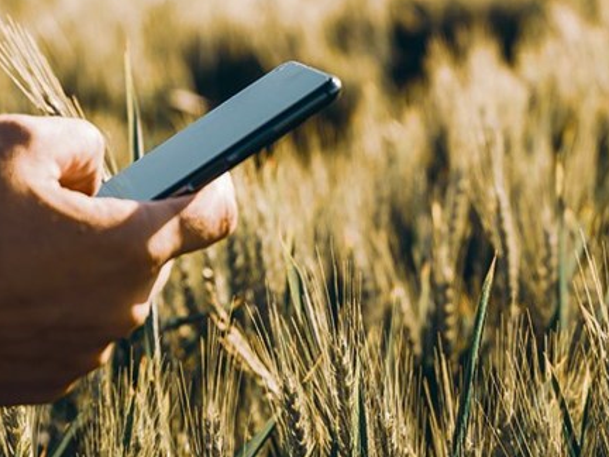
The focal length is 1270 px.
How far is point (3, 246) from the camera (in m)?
0.472
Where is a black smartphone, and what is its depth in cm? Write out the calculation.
Location: (226, 133)
Edges: (99, 195), (333, 76)
Apparent size = √((333 - 99)² + (195 - 76)²) = 263 px
Real size ≈ 11.2 cm
Depth = focal length · real size / apparent size = 1270 · 11.2 / 263 = 54.1 cm
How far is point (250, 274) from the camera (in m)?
0.710
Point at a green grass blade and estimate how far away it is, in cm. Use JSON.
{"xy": [470, 378], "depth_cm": 53.7}
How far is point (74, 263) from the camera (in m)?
0.476
